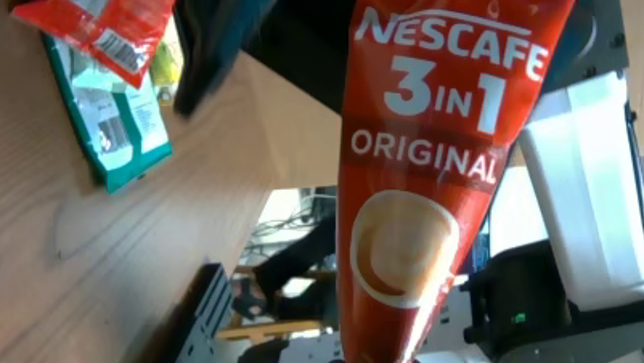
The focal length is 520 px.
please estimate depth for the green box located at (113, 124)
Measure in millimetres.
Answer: about 523 millimetres
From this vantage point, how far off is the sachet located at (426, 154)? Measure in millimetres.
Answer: about 74 millimetres
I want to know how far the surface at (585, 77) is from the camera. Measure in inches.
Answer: about 9.1 inches
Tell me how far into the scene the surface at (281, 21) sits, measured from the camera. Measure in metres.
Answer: about 0.155 metres
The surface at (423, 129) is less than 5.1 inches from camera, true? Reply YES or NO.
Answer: YES
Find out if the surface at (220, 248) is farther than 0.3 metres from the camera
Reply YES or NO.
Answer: YES
